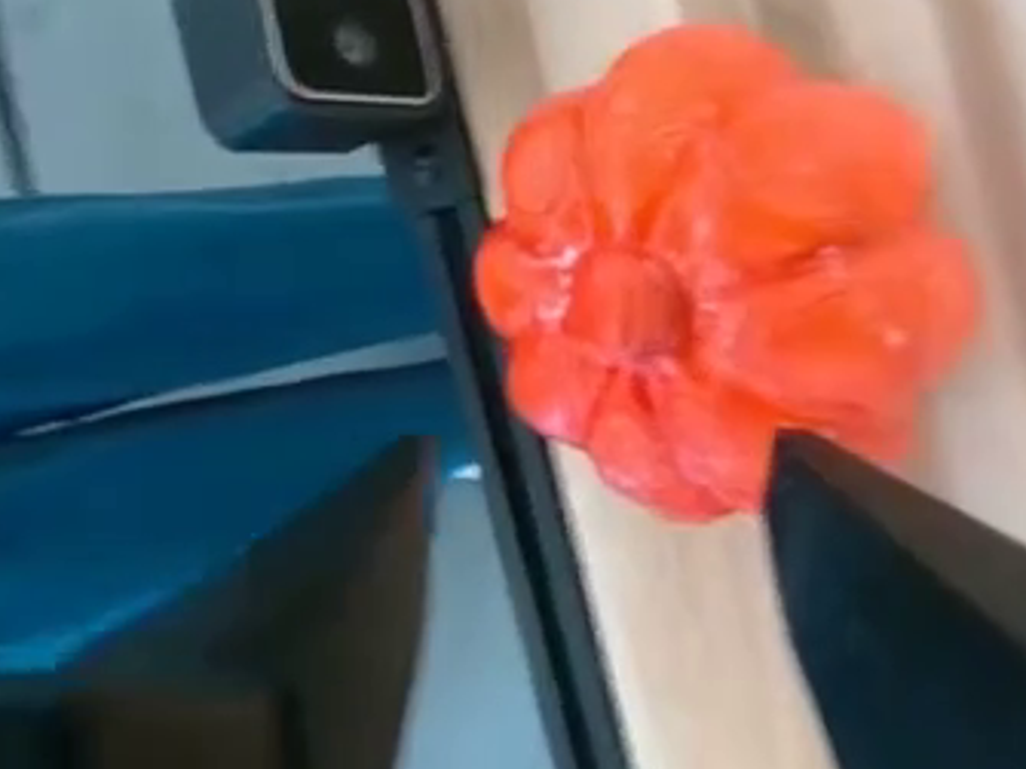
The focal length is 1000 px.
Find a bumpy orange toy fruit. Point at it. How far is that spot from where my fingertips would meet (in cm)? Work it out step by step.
Where the fingertips would meet: at (610, 475), depth ~ 10.9 cm
Bumpy orange toy fruit: at (730, 298), depth ~ 13.6 cm
Forward = object depth - fingertip depth = 13.6 - 10.9 = 2.7 cm
Right of the fingertips ~ 1.9 cm
Down from the fingertips ~ -2.0 cm
Straight-line distance = sqrt(forward**2 + right**2 + down**2) = sqrt(2.7**2 + 1.9**2 + (-2.0)**2) = 3.9 cm
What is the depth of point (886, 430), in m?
0.143
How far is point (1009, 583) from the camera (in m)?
0.070
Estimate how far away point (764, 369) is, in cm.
13.5
